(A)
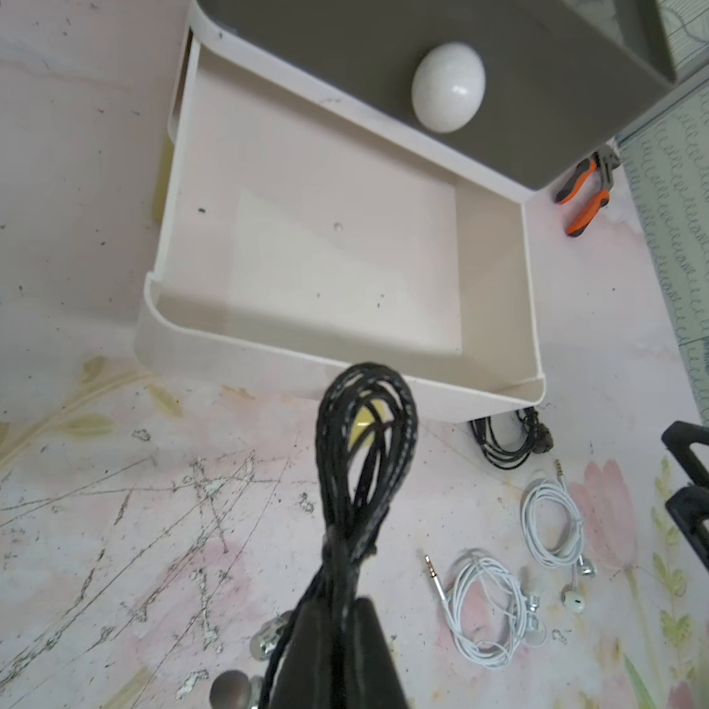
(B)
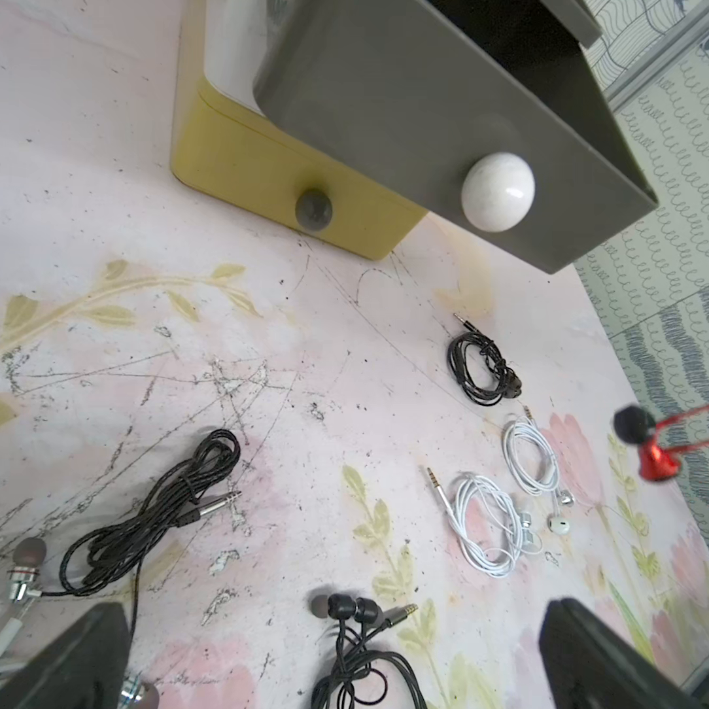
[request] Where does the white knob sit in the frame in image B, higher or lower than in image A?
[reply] Lower
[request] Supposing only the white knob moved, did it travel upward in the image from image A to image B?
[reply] No
